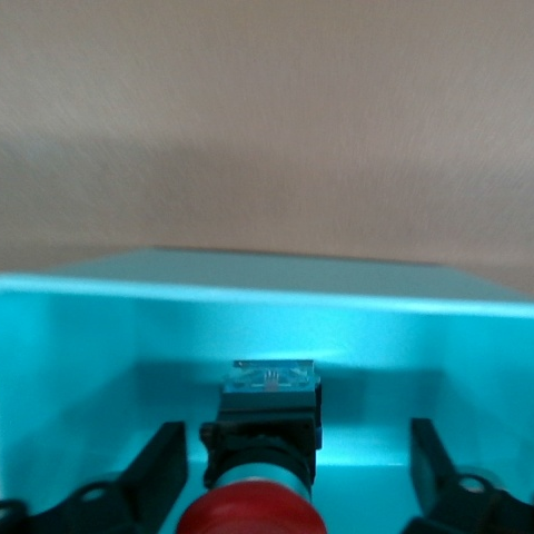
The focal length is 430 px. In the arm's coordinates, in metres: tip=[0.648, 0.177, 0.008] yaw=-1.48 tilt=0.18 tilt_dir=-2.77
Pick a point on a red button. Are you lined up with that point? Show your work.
Red button: pixel (259, 490)
Where the gripper would land: (300, 434)
Gap right in the picture ≈ -0.008 m
Gap up in the picture ≈ 0.024 m, after correcting for the viewing angle (in raw pixels, the point is below the landing spot)
Picture right, in the arm's axes = (cos(yaw), sin(yaw)) = (cos(-1.48), sin(-1.48)) = (0.091, -0.996)
Picture up, in the arm's axes = (-sin(yaw), cos(yaw)) = (0.996, 0.091)
Move = gap right × picture right + gap up × picture up = -0.008 × (0.091, -0.996) + 0.024 × (0.996, 0.091) = (0.023, 0.010) m
Target = tip + move = (0.648, 0.177) + (0.023, 0.010) = (0.671, 0.187) m
Distance to move = √(0.023² + 0.010²) = 0.025 m
Lined up (within 0.02 m)? 0.025 ≥ 0.02, so no
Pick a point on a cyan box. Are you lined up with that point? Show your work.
Cyan box: pixel (68, 322)
Where the gripper would land: (300, 434)
Gap right in the picture ≈ -0.068 m
Gap up in the picture ≈ 0.055 m
Picture right, in the arm's axes = (cos(yaw), sin(yaw)) = (cos(-1.48), sin(-1.48)) = (0.091, -0.996)
Picture up, in the arm's axes = (-sin(yaw), cos(yaw)) = (0.996, 0.091)
Move = gap right × picture right + gap up × picture up = -0.068 × (0.091, -0.996) + 0.055 × (0.996, 0.091) = (0.049, 0.073) m
Target = tip + move = (0.648, 0.177) + (0.049, 0.073) = (0.697, 0.250) m
Distance to move = √(0.049² + 0.073²) = 0.088 m
Lined up (within 0.02 m)? 0.088 ≥ 0.02, so no
